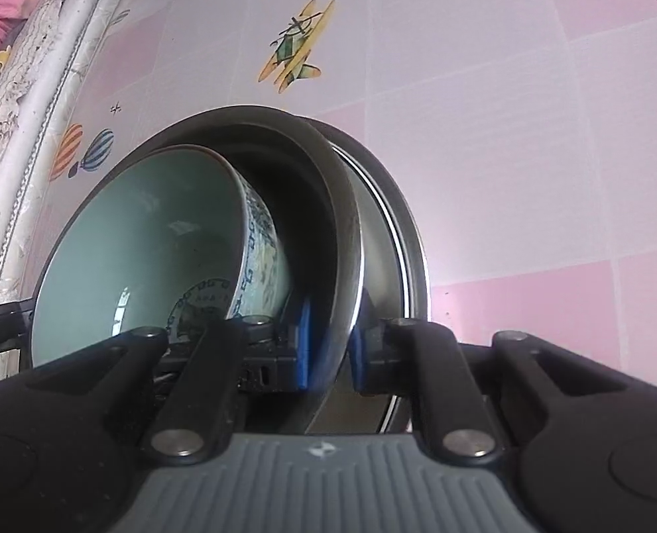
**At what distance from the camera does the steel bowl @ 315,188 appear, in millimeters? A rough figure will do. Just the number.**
150

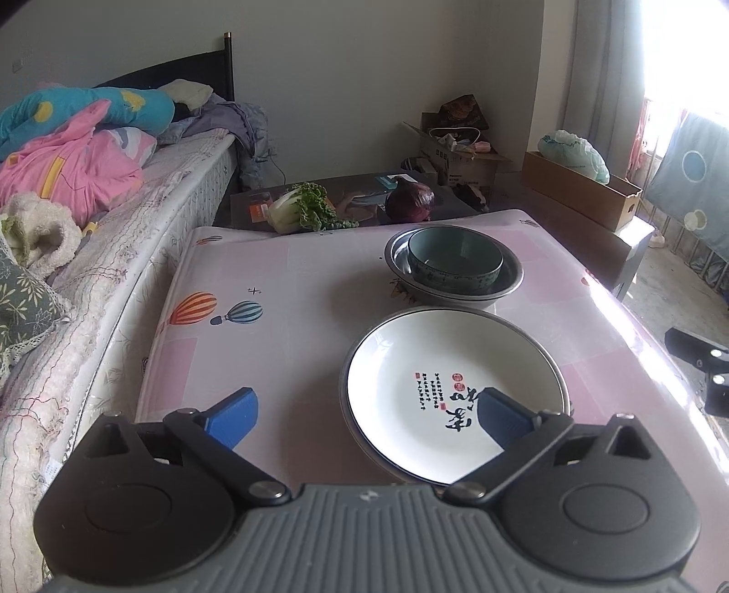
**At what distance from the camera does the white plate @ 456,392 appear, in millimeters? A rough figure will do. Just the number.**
293

